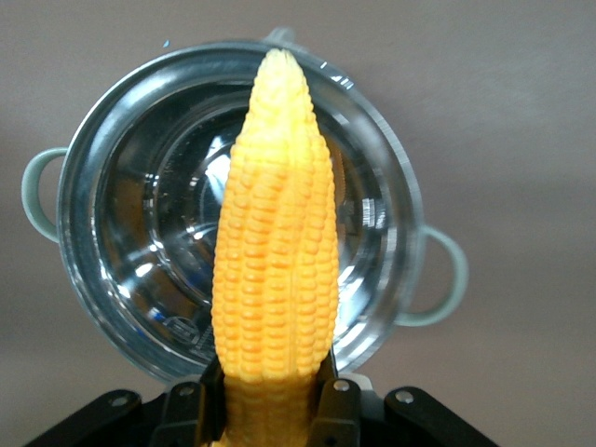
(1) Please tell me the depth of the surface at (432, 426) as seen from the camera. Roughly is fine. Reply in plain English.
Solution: The z-distance from the camera to the surface at (432, 426) is 9 centimetres.
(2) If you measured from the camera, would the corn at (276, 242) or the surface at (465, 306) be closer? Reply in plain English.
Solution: Between the corn at (276, 242) and the surface at (465, 306), the one closer to the camera is the corn at (276, 242).
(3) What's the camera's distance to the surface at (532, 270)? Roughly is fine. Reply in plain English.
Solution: The distance between the lens and the surface at (532, 270) is 35 centimetres.
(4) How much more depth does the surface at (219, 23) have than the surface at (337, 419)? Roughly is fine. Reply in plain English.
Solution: The range offset of the surface at (219, 23) beyond the surface at (337, 419) is 24 centimetres.
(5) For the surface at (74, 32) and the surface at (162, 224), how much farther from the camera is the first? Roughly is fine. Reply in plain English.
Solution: How much farther the surface at (74, 32) is than the surface at (162, 224) from the camera: 5 centimetres.
